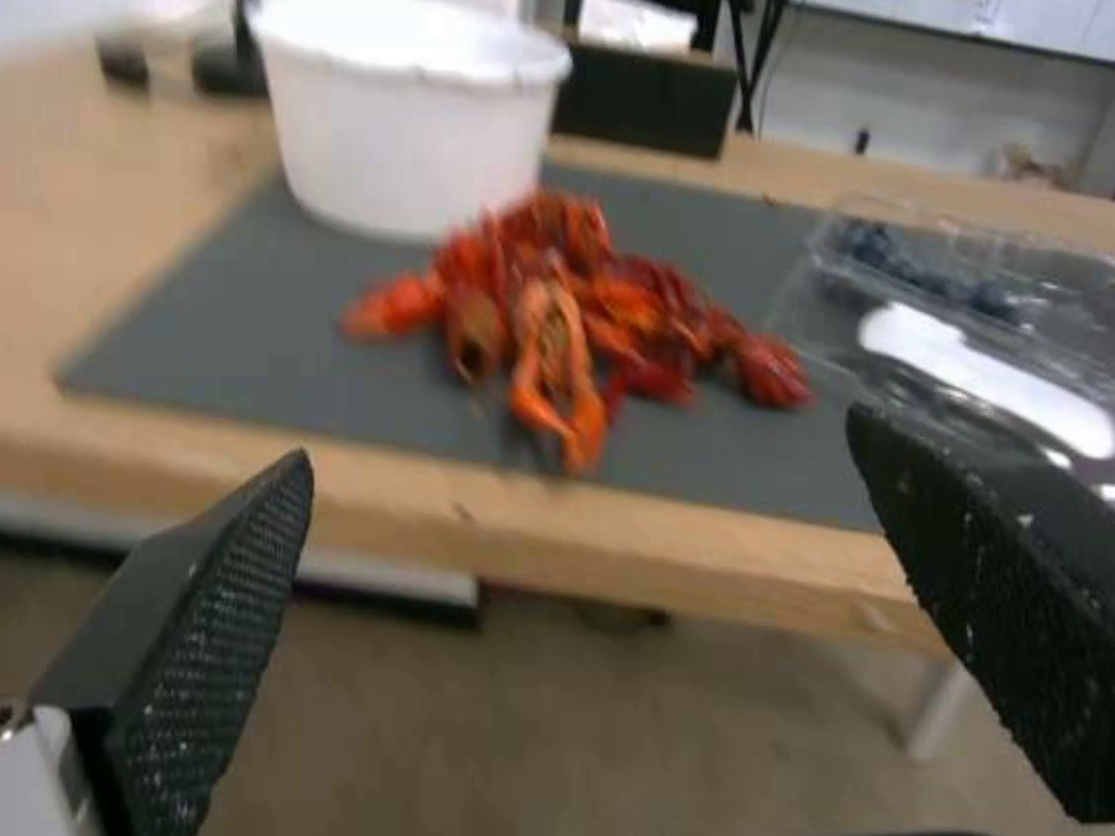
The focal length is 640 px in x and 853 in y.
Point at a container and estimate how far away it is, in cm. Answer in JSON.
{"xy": [414, 103], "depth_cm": 38.5}
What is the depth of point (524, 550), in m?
0.262
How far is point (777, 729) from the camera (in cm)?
115.4
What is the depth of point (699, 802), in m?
1.041
